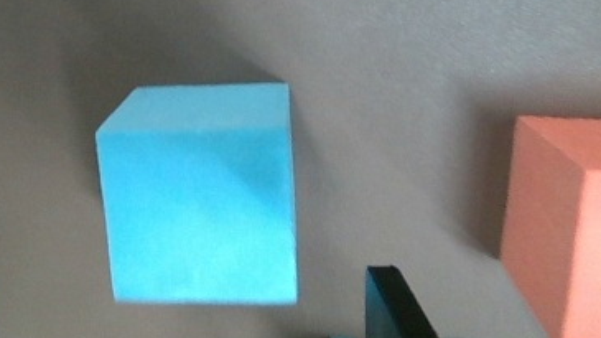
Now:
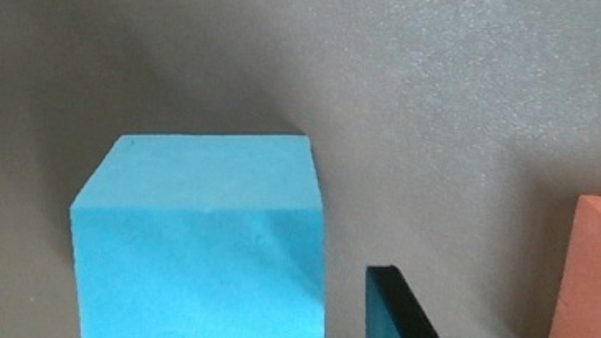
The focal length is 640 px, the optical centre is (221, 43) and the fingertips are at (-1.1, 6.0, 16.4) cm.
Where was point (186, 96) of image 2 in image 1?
[186, 55]
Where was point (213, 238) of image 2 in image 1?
[210, 159]
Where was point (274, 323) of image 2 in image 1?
[257, 222]
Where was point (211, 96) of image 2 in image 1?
[206, 54]
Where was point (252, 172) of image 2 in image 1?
[238, 108]
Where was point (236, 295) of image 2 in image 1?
[228, 201]
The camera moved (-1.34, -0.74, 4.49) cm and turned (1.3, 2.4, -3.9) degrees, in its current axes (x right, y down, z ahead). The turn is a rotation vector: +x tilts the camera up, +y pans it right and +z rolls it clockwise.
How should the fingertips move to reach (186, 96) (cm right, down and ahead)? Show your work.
In image 1: (186, 55)
Lens distortion: small
Without the rotation = (186, 55) rotated by (-1.3, -2.4, 3.9) degrees = (158, 66)
Parallax in y = 66 − 96 = -30 px
Pixels from centre = 66 − 43 = 23 px
Depth = (focal length × move down − pixels from centre × move ahead) / parallax = (640 × (-0.74) − 23 × 4.49) / (-30) = (-473.6 − 103.27) / (-30) = -576.87 / (-30) = 19.2 cm
Right of the camera = (x − centre x) × depth / focal length = (186 − 221) × 19.2 / 640 = -1.1 cm
Down from the camera = (y − centre y) × depth / focal length = (96 − 43) × 19.2 / 640 = 1.6 cm
From the fingertips = (right, down, depth) − fingertips = (-1.1, 1.6, 19.2) − (-1.1, 6.0, 16.4) = (0.0, -4.4, 2.8) cm
Between the fingers? no
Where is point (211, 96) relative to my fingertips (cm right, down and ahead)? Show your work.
In image 1: (206, 54)
Lens distortion: small
Without the rotation = (206, 54) rotated by (-1.3, -2.4, 3.9) degrees = (178, 67)
Parallax in x = 178 − 211 = -33 px
Pixels from centre = 178 − 221 = -43 px
Depth = (focal length × move right − pixels from centre × move ahead) / parallax = (640 × (-1.34) − (-43) × 4.49) / (-33) = (-857.6 − (-193.07)) / (-33) = -664.53 / (-33) = 20.1 cm
Right of the camera = (x − centre x) × depth / focal length = (211 − 221) × 20.1 / 640 = -0.3 cm
Down from the camera = (y − centre y) × depth / focal length = (96 − 43) × 20.1 / 640 = 1.7 cm
From the fingertips = (right, down, depth) − fingertips = (-0.3, 1.7, 20.1) − (-1.1, 6.0, 16.4) = (0.8, -4.3, 3.7) cm
Between the fingers? no
